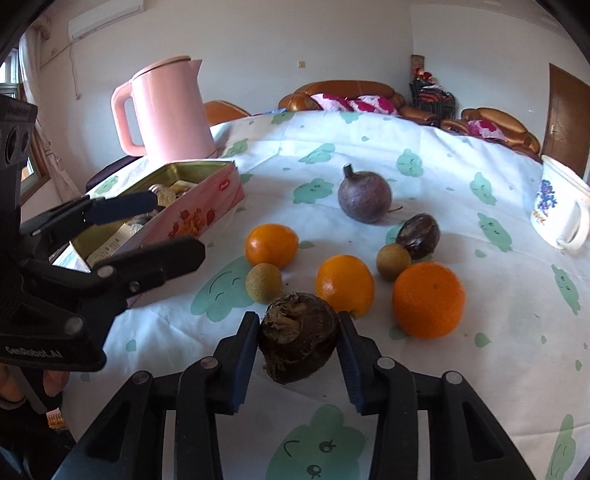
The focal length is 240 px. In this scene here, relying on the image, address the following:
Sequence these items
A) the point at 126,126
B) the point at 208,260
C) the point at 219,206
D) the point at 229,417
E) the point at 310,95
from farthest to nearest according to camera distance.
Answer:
the point at 310,95
the point at 126,126
the point at 219,206
the point at 208,260
the point at 229,417

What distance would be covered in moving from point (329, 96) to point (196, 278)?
2634 mm

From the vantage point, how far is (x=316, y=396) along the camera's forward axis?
105 millimetres

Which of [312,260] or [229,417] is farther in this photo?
[312,260]

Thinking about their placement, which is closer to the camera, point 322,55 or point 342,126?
point 342,126

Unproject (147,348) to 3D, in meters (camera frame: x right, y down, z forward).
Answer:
(-0.106, 0.075, 0.131)

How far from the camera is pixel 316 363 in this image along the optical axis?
0.094 meters

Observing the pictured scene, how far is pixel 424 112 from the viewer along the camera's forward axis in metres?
2.717

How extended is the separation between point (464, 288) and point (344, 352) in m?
0.123

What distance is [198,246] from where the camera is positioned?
0.101 meters

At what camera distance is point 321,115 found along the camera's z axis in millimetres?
395

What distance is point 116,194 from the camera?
0.398m

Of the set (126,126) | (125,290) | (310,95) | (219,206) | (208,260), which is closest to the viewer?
(125,290)

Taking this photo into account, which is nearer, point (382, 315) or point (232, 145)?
point (382, 315)

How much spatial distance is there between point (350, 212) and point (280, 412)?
170mm

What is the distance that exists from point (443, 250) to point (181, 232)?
0.243 meters

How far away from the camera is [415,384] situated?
0.059m

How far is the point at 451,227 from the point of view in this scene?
20.2 centimetres

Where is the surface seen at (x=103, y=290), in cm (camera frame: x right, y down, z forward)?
(-6.8, 1.6, 6.2)

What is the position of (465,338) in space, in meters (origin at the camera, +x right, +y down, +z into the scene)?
(0.112, 0.062, 0.114)

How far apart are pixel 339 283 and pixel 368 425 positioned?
0.271 feet

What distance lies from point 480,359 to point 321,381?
105mm

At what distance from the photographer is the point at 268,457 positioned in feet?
0.258
